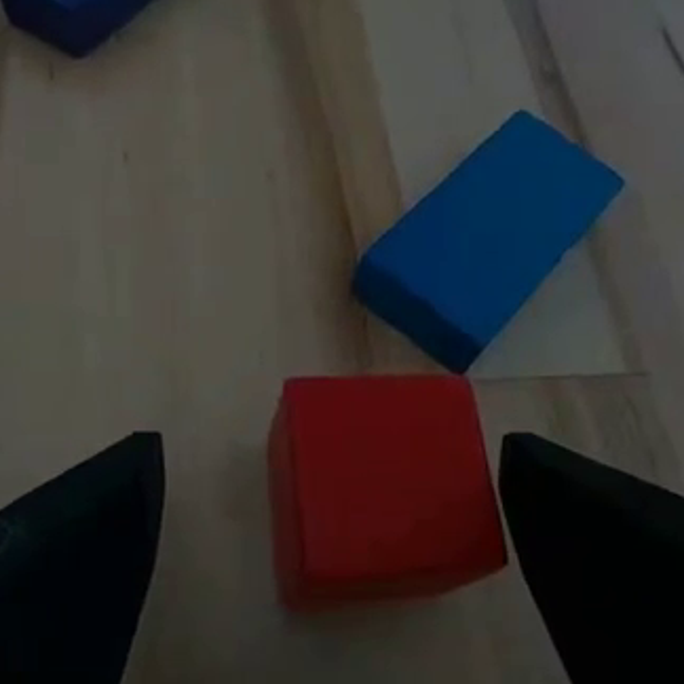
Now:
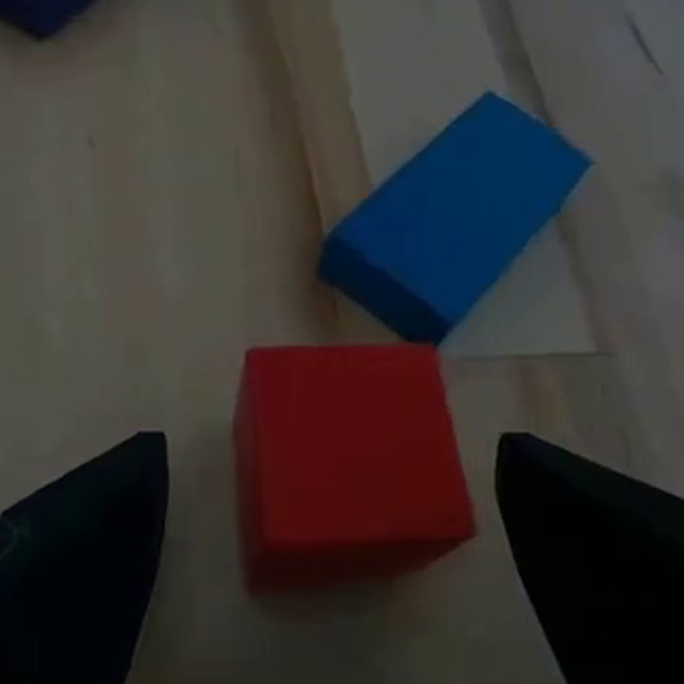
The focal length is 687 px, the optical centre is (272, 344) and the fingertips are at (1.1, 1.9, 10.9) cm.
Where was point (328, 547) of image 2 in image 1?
[365, 577]
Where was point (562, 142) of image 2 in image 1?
[595, 162]
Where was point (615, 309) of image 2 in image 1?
[646, 328]
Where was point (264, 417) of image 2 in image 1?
[304, 446]
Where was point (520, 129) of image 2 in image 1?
[551, 150]
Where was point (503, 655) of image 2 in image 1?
[527, 679]
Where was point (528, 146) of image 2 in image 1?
[560, 167]
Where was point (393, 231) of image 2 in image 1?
[425, 254]
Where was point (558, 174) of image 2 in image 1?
[589, 194]
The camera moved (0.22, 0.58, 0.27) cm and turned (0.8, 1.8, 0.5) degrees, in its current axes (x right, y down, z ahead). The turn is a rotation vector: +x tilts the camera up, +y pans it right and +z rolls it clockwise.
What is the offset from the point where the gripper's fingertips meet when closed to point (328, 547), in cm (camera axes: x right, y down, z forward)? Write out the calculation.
Same point in image 1: (365, 577)
Lens distortion: small
With the camera's turn undone = (365, 577) rotated by (-0.8, -1.8, -0.5) degrees = (346, 586)
Shift in y = 586 - 547 = 39 px
Pixels from centre = 586 - 344 = 242 px
Depth = (focal length * move down - pixels from centre * move ahead) / shift = (687 * 0.58 - 242 * 0.27) / 39 = (398.46 - 65.34) / 39 = 333.12 / 39 = 8.5 cm
Right of the camera = (x - centre x) * depth / focal length = (328 - 272) * 8.5 / 687 = 0.7 cm
Down from the camera = (y - centre y) * depth / focal length = (547 - 344) * 8.5 / 687 = 2.5 cm
Offset = (right, down, depth) - fingertips = (0.7, 2.5, 8.5) - (1.1, 1.9, 10.9) = (-0.4, 0.6, -2.4) cm
Between the fingers? yes
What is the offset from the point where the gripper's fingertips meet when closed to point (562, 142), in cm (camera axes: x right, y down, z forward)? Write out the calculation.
Same point in image 1: (595, 162)
Lens distortion: small
With the camera's turn undone = (595, 162) rotated by (-0.8, -1.8, -0.5) degrees = (566, 172)
Shift in y = 172 - 142 = 30 px
Pixels from centre = 172 - 344 = -172 px
Depth = (focal length * move down - pixels from centre * move ahead) / shift = (687 * 0.58 - (-172) * 0.27) / 30 = (398.46 - (-46.44)) / 30 = 444.9 / 30 = 14.8 cm
Right of the camera = (x - centre x) * depth / focal length = (562 - 272) * 14.8 / 687 = 6.2 cm
Down from the camera = (y - centre y) * depth / focal length = (142 - 344) * 14.8 / 687 = -4.4 cm
Offset = (right, down, depth) - fingertips = (6.2, -4.4, 14.8) - (1.1, 1.9, 10.9) = (5.1, -6.3, 3.9) cm
Between the fingers? no
